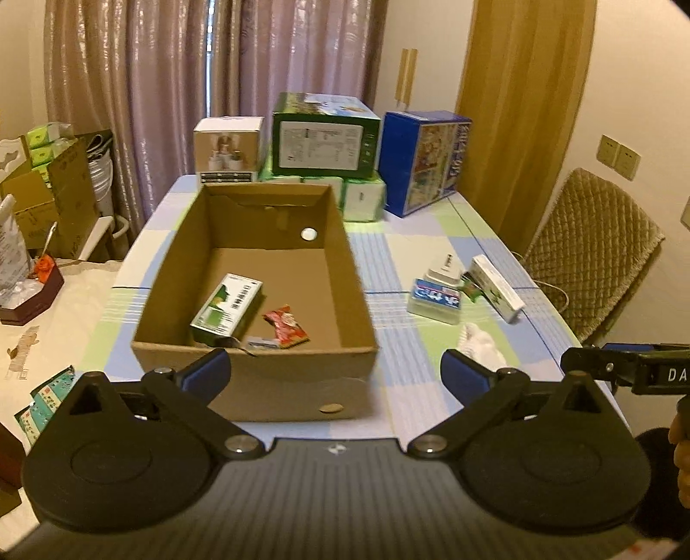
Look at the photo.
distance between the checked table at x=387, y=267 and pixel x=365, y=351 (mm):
334
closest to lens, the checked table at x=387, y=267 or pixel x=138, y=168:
checked table at x=387, y=267
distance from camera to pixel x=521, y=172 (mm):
929
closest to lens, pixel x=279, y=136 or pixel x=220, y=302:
pixel x=220, y=302
